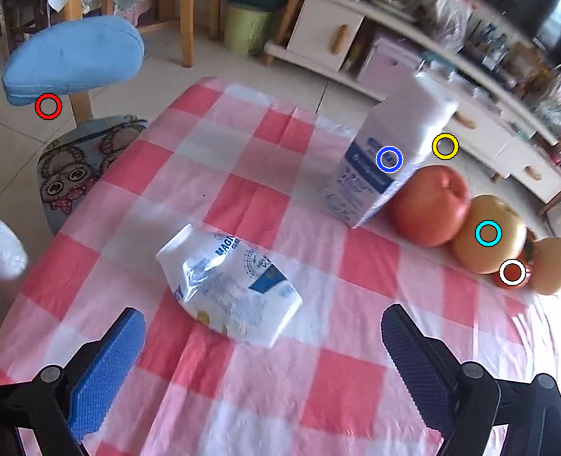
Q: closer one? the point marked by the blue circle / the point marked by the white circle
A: point marked by the blue circle
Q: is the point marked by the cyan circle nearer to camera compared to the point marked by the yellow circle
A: Yes.
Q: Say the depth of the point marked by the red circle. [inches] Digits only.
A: 31.0
